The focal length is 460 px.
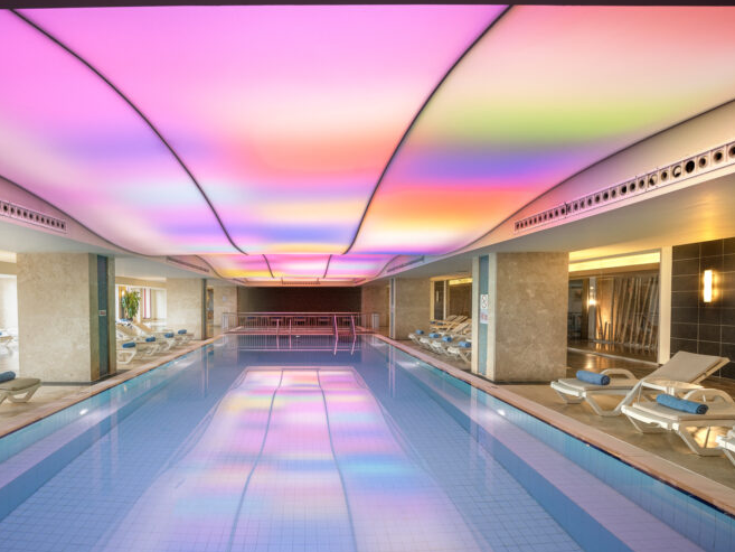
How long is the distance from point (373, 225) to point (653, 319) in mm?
10995

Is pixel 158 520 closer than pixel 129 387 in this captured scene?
Yes

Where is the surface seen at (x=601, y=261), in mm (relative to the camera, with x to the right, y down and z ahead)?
(6585, -345, 14578)

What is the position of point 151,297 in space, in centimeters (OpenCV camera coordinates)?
(-1550, 154, 3090)

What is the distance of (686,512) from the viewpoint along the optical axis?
12.1 feet

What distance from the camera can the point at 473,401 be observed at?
7.43m

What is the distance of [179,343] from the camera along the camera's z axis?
47.0 ft

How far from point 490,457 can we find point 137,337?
11017mm

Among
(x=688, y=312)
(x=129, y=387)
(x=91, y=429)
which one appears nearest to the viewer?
(x=91, y=429)

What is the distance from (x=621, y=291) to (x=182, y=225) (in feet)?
48.5

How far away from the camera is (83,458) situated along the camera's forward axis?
4.18 meters

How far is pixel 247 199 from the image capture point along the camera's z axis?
19.8 feet

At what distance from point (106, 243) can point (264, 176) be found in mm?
4329

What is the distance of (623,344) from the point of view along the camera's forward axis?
16.3 meters

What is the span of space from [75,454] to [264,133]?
3732 millimetres

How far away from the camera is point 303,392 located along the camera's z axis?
7728 mm

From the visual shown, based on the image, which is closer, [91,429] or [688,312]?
[91,429]

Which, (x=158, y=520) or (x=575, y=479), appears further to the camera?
(x=575, y=479)

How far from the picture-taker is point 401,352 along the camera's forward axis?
13.7m

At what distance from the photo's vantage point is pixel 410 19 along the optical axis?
2628 millimetres

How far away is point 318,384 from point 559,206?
4.97 meters

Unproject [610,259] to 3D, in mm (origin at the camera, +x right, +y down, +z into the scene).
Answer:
(6571, -392, 14041)

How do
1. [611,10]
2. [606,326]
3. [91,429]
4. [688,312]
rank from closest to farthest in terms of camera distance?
[611,10]
[91,429]
[688,312]
[606,326]
